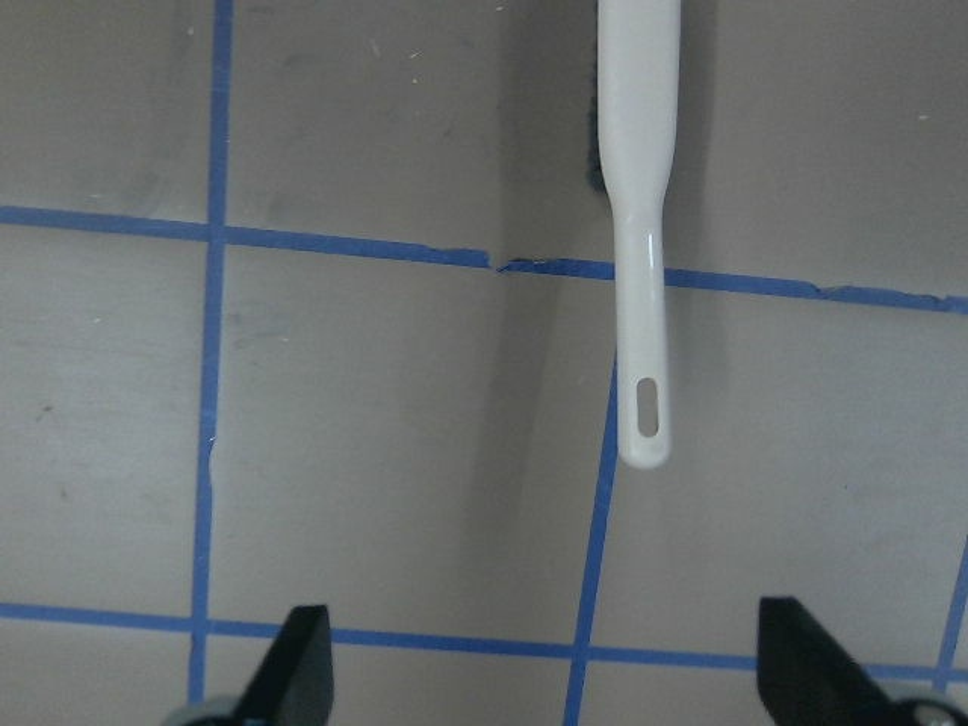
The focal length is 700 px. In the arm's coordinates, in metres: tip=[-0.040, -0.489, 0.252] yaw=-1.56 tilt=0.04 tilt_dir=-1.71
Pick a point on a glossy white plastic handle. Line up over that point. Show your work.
Glossy white plastic handle: at (637, 29)
Spot straight below the gripper: (492, 415)
Gap right in the picture ≈ 0.069 m
Gap up in the picture ≈ 0.195 m
Picture right, in the arm's axes = (cos(yaw), sin(yaw)) = (cos(-1.56), sin(-1.56)) = (0.011, -1.000)
Picture up, in the arm's axes = (-sin(yaw), cos(yaw)) = (1.000, 0.011)
Move = gap right * picture right + gap up * picture up = 0.069 * (0.011, -1.000) + 0.195 * (1.000, 0.011) = (0.196, -0.067) m
New position = tip + move = (-0.040, -0.489) + (0.196, -0.067) = (0.156, -0.556) m
Distance to move = sqrt(0.196^2 + (-0.067)^2) = 0.207 m
Lined up before the move (within 0.02 m)? 0.207 >= 0.02, so no
